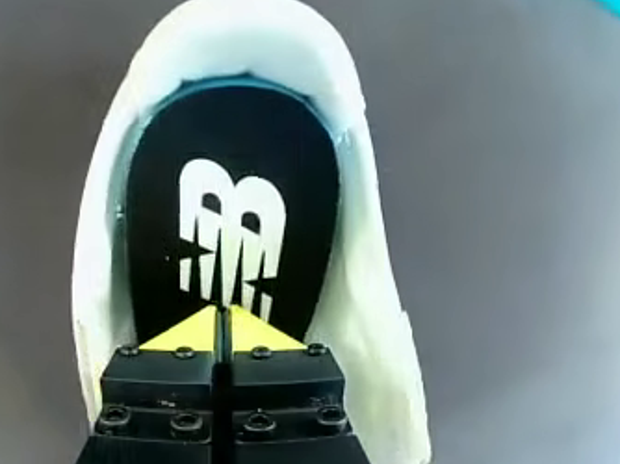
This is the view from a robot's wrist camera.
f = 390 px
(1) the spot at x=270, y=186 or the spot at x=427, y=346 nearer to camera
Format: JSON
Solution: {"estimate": "spot at x=270, y=186"}
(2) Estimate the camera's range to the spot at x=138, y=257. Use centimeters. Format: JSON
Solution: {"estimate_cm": 9.6}
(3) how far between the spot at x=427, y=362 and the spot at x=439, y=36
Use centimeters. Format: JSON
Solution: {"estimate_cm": 19.8}
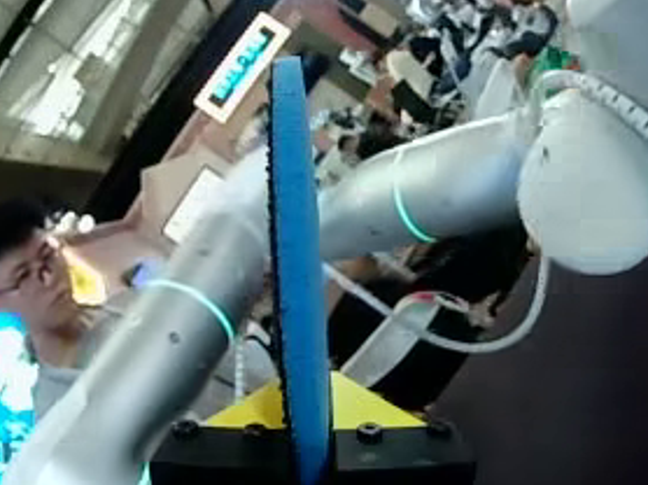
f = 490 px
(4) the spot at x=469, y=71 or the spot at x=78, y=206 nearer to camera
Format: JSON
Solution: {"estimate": "spot at x=469, y=71"}
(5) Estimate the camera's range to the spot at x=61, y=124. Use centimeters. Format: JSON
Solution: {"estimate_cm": 595.5}
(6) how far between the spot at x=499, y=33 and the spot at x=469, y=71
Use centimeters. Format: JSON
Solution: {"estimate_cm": 54.3}
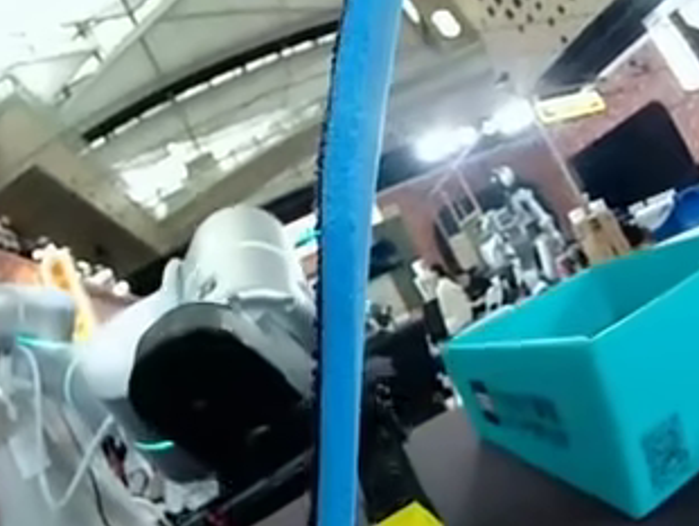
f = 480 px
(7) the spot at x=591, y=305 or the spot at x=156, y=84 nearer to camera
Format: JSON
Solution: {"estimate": "spot at x=591, y=305"}
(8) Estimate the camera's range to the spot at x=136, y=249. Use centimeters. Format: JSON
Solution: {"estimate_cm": 695.7}
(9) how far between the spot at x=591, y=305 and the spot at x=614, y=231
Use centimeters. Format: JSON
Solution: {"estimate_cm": 474.7}
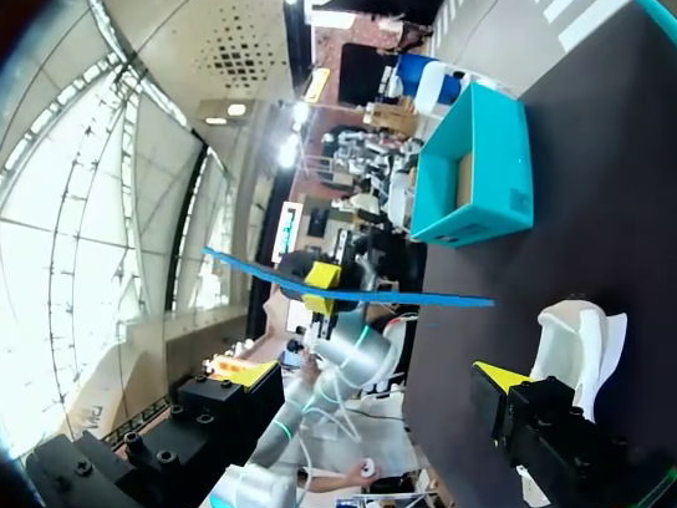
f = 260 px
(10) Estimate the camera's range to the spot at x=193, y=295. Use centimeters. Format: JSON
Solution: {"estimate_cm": 585.1}
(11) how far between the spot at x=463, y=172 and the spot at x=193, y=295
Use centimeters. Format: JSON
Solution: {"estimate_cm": 667.6}
